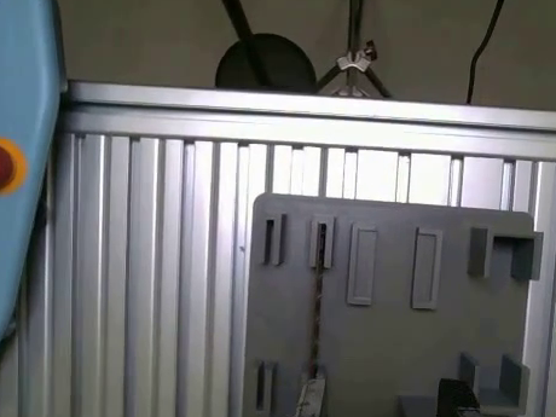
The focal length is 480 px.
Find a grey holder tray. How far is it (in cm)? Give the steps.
Pixel: (426, 283)
Opposite edges: (247, 334), (519, 353)
Span in the image = √((519 - 247)² + (353 - 334)²) = 273 px
Actual span ≈ 20.5 cm
Distance from the camera = focal length · actual span / span in the image = 480 · 20.5 / 273 = 36.0 cm
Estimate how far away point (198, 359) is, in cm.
36.0
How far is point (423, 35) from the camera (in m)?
1.110
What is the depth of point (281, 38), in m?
1.103
